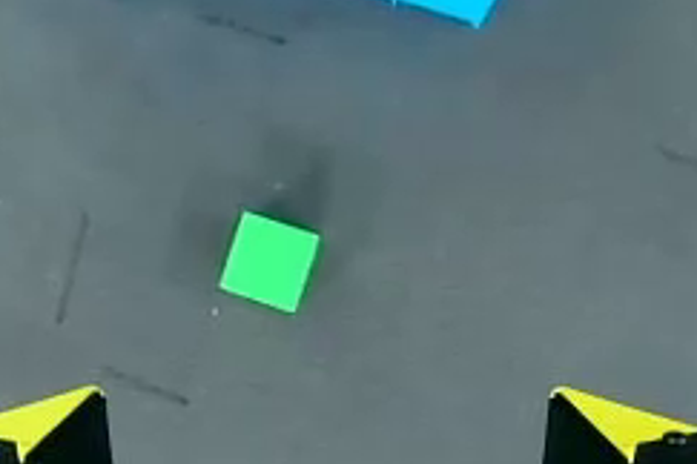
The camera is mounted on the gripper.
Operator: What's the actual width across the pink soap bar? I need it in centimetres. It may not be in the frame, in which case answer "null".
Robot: null
